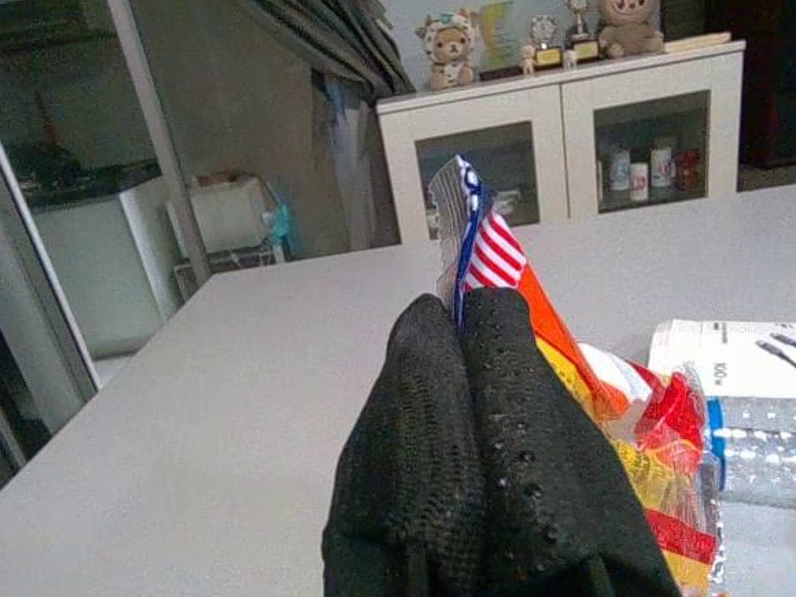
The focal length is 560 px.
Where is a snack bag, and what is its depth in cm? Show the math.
Position in the image: (649, 417)
Edge pixels: (432, 180), (716, 523)
Apparent span = √((716 − 432)² + (523 − 180)²) = 445 px
Physical span ≈ 10.8 cm
Depth = focal length × physical span / apparent span = 560 × 10.8 / 445 = 13.6 cm
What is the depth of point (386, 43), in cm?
127.5
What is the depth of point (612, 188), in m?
1.184
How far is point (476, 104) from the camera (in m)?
1.058
